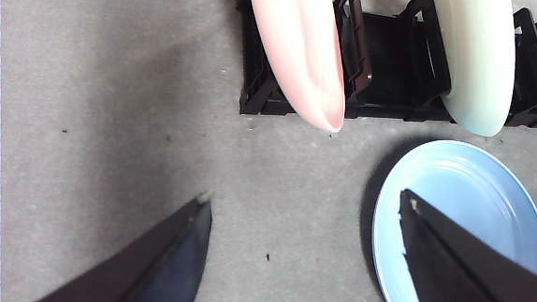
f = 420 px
Horizontally, the rack at (384, 64) is offset from the gripper to the right.
The gripper-frame move from the fingertips to the blue plate at (486, 205) is 18.0 centimetres right, 17.6 centimetres down and 26.1 centimetres forward.
In camera coordinates, the rack at (384, 64) has a depth of 44.0 centimetres.
